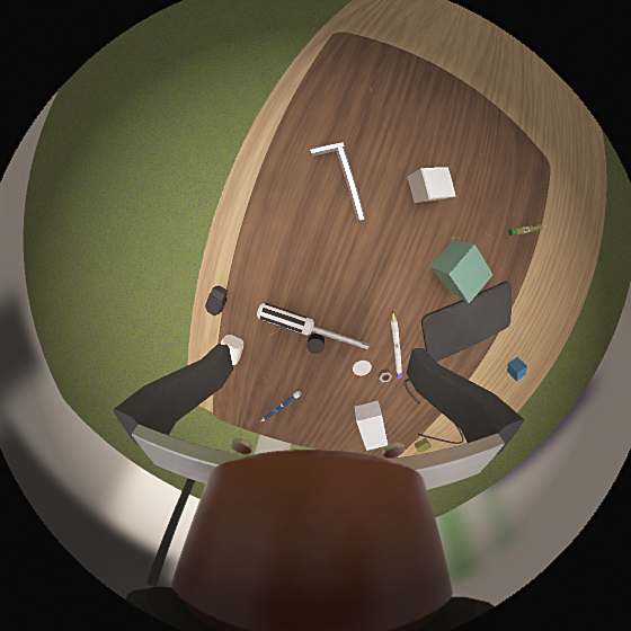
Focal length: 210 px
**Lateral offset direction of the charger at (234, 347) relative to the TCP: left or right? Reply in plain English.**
Aligning the TCP with the charger at (234, 347) requires a shift to the left.

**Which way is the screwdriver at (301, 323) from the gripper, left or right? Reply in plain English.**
Horizontally, the screwdriver at (301, 323) is offset from the gripper to the left.

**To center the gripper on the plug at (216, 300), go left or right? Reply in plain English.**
For alignment with the plug at (216, 300), the direction of travel is left.

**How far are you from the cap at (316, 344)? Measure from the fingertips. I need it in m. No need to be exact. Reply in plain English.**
Measured from the fingertips, the cap at (316, 344) is 0.13 metres away.

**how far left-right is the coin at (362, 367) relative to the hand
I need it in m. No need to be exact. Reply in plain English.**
Compared with the fingertips, the coin at (362, 367) sits off to the side by 0.05 metres to the right.

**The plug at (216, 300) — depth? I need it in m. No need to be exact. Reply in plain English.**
Measured from the camera, the plug at (216, 300) is 0.22 metres away.

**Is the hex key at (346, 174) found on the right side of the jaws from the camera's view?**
Yes.

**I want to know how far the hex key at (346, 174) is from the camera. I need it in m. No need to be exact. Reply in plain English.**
The range from the camera to the hex key at (346, 174) is 0.18 metres.

